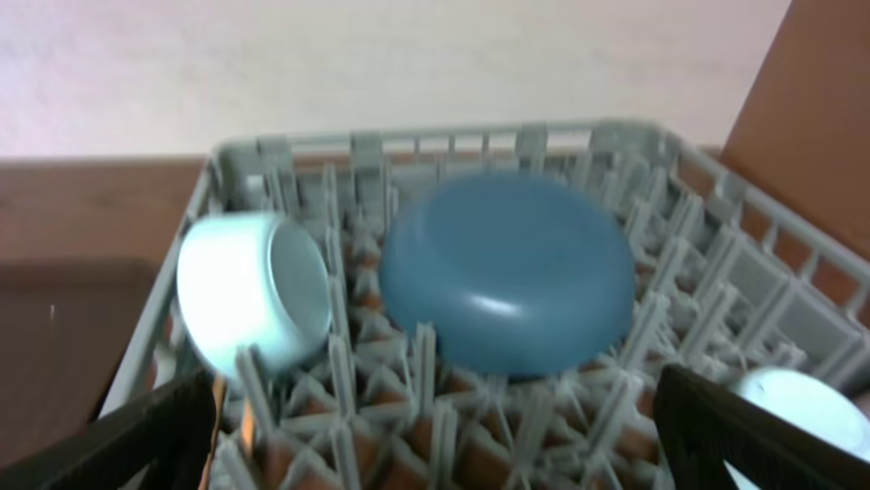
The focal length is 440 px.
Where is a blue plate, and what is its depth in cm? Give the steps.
Location: (509, 264)
Opposite edges: (379, 274), (632, 274)
Apparent size = 632 - 379 = 253 px
Physical size: about 17.6 cm
Depth = focal length * physical size / apparent size = 440 * 17.6 / 253 = 30.6 cm
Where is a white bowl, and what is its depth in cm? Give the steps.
Location: (252, 278)
Opposite edges: (243, 212), (263, 368)
Apparent size = sqrt((263 - 243)^2 + (368 - 212)^2) = 157 px
Physical size: about 9.8 cm
Depth = focal length * physical size / apparent size = 440 * 9.8 / 157 = 27.5 cm
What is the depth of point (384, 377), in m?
0.324
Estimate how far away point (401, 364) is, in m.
0.337
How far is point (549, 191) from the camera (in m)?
0.348
